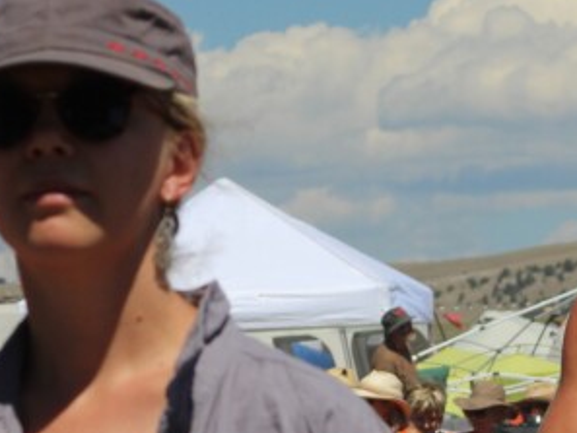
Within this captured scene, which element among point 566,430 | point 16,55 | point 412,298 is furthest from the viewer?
point 412,298

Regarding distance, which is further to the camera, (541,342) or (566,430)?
(541,342)

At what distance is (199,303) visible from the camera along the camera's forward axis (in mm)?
3843

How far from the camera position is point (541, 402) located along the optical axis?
21633 millimetres

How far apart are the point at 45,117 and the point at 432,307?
2364cm

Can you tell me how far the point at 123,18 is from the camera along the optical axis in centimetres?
371

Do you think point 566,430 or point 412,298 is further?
point 412,298

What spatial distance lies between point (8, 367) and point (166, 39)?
0.52 metres

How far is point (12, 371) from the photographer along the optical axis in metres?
3.83

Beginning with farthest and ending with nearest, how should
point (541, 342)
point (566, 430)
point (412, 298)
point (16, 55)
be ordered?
point (541, 342)
point (412, 298)
point (566, 430)
point (16, 55)

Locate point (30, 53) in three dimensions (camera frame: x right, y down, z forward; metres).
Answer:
(-0.35, -0.22, 3.63)

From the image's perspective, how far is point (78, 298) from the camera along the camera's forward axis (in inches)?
148

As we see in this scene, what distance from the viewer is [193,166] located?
12.8 ft

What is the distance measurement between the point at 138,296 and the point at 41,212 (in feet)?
0.66

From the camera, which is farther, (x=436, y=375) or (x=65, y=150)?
(x=436, y=375)

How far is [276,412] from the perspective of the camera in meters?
3.65

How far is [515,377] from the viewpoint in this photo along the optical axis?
33.7 m

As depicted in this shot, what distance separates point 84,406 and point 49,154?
359 millimetres

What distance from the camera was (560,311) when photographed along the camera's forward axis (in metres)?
41.2

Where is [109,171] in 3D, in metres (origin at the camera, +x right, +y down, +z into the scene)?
(-0.25, -0.06, 3.70)

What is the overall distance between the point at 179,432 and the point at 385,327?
58.5 ft

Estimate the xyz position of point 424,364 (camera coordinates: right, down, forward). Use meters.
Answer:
(1.83, 1.98, 35.94)

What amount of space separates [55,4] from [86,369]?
1.69 ft
